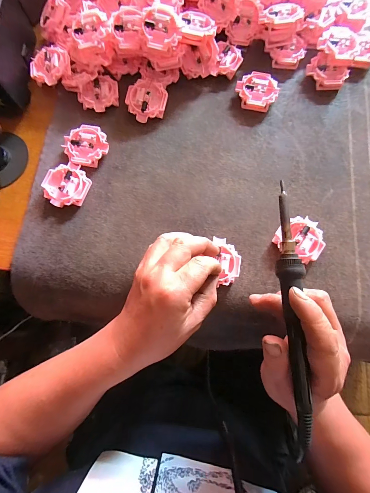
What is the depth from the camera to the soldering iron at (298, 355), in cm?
19.6
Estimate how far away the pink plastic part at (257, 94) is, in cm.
33.3
